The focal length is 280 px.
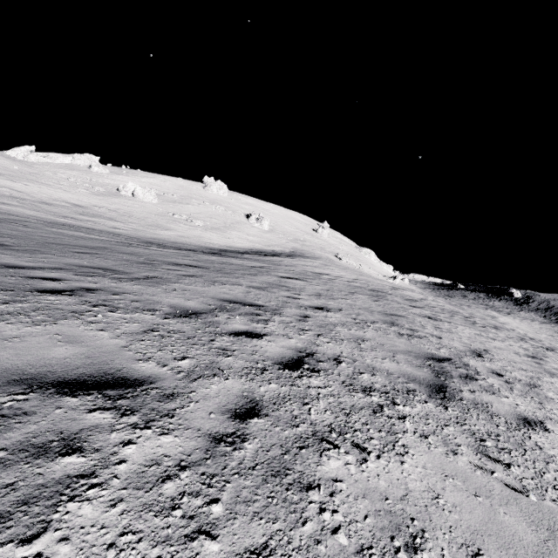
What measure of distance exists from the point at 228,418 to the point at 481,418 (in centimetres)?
325

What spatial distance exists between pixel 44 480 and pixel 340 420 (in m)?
2.28

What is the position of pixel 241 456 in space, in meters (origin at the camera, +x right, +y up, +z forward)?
(-0.27, -1.30, 2.04)

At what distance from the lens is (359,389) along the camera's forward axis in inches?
139

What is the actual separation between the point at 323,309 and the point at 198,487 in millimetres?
6467

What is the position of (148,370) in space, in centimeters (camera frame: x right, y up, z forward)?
(-134, -93, 286)

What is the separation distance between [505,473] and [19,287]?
676cm

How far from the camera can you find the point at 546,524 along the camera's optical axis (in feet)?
6.84

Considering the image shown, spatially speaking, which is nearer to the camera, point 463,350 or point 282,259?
point 463,350

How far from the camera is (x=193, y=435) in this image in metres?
2.13

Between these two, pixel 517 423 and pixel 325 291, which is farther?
pixel 325 291

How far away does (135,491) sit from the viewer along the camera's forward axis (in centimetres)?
161

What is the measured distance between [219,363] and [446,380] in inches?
147

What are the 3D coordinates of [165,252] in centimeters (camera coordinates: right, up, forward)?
(-624, 146, 1530)

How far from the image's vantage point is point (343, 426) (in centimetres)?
268

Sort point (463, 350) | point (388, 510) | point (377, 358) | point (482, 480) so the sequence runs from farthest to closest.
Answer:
point (463, 350)
point (377, 358)
point (482, 480)
point (388, 510)

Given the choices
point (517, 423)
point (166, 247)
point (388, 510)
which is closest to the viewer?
point (388, 510)

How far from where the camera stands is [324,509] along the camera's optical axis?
1.78 metres

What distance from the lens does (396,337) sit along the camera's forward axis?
657cm

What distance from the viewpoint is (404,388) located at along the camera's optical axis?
388 centimetres

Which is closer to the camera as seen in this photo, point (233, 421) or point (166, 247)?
point (233, 421)

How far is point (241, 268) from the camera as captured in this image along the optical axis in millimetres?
13406

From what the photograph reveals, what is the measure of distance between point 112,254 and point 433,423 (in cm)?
1126
